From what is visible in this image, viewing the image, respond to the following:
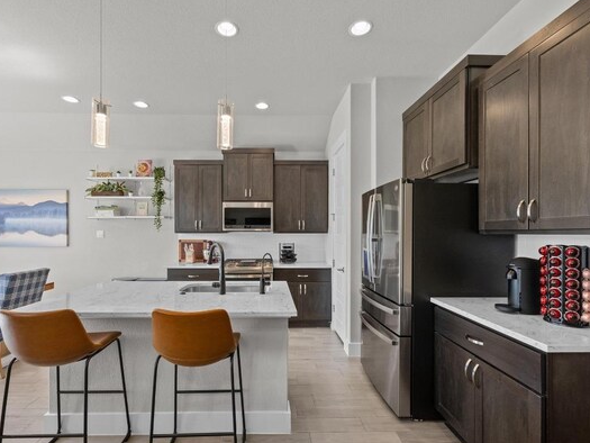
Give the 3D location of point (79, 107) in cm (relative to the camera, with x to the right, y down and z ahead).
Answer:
(-274, -145, 438)

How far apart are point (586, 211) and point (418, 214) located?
3.14ft

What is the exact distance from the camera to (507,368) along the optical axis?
176 centimetres

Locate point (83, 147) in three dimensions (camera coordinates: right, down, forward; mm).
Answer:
(-3177, -1103, 5171)

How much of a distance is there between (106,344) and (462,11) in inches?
129

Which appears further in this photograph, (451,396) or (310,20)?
(310,20)

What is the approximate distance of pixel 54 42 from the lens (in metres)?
2.85

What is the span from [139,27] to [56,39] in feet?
2.54

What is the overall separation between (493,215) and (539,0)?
1.43 m

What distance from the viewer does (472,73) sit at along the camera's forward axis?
8.12 ft

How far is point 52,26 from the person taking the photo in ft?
8.61

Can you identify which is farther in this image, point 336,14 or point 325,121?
point 325,121

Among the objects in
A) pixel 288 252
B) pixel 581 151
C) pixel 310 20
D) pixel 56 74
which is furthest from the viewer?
pixel 288 252

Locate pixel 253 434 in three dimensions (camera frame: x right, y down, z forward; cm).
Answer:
(-27, 138, 228)

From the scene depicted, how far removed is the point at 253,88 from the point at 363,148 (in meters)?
1.36

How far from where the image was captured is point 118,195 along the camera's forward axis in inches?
200

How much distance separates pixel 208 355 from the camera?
179cm

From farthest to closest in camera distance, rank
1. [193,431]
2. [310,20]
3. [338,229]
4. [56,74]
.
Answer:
1. [338,229]
2. [56,74]
3. [310,20]
4. [193,431]

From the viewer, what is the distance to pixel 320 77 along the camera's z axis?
12.0 ft

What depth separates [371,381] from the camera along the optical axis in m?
3.05

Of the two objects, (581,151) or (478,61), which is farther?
(478,61)

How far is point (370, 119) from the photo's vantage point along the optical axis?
3.83 metres

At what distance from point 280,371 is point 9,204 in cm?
521
